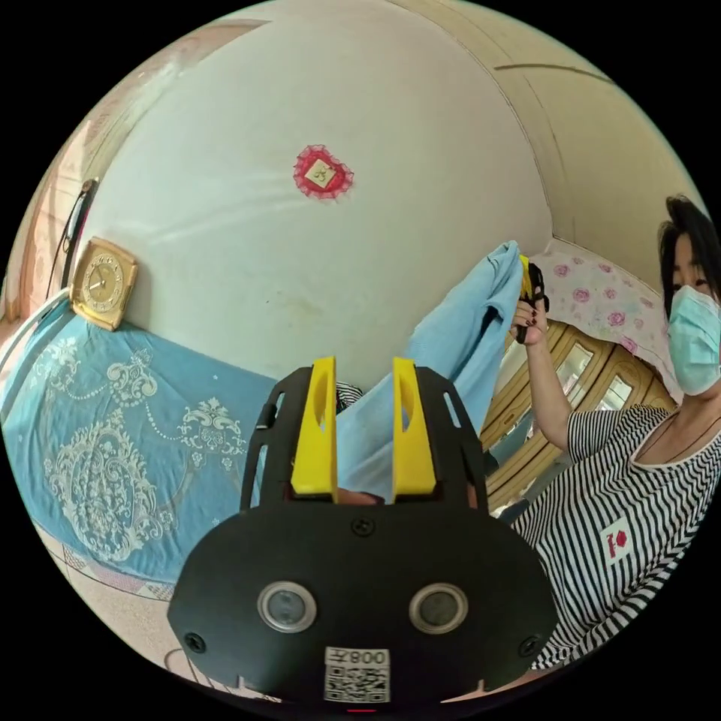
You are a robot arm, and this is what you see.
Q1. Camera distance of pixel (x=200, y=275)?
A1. 27.6 inches

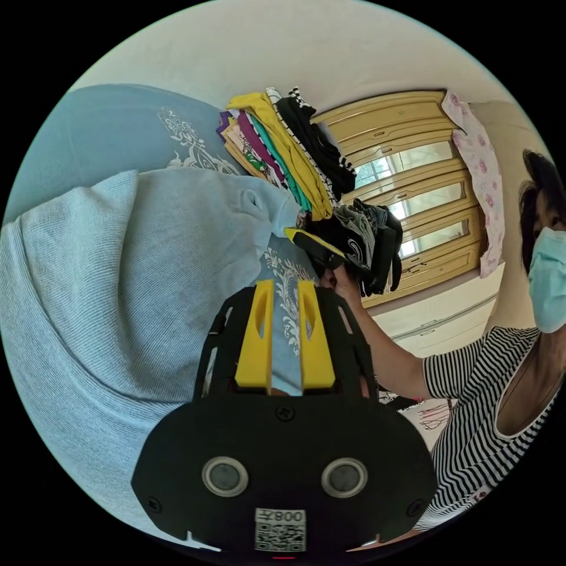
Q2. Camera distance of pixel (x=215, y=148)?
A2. 12.4 inches

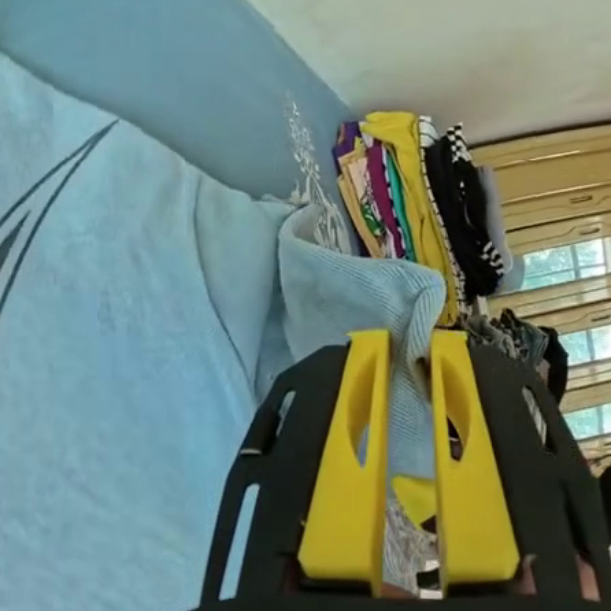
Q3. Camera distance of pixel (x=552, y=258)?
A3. 64.4 inches

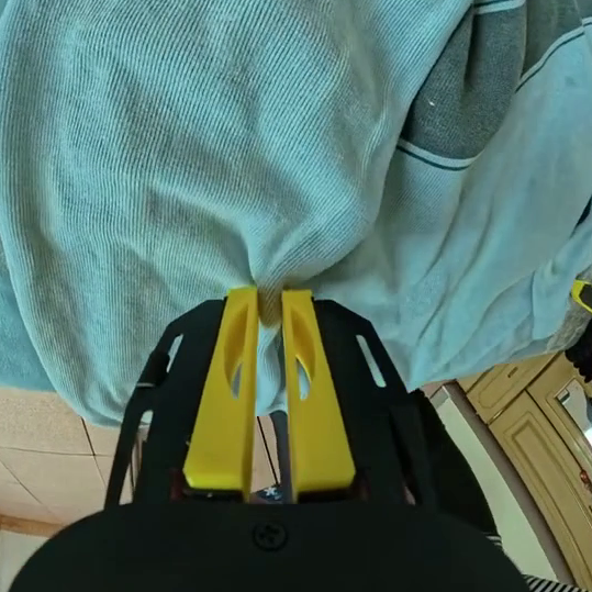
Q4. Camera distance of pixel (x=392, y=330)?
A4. 11.0 inches

